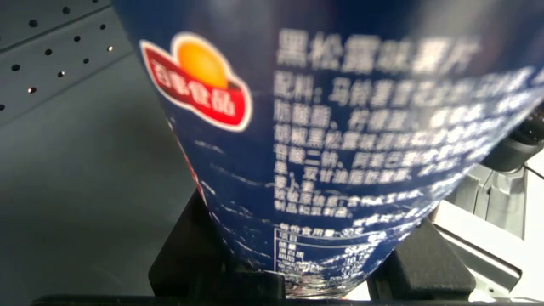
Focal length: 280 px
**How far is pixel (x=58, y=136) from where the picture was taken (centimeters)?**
22.8 centimeters

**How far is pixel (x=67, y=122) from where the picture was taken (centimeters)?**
23.3 centimeters

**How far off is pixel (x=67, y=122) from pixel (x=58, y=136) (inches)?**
0.5 inches

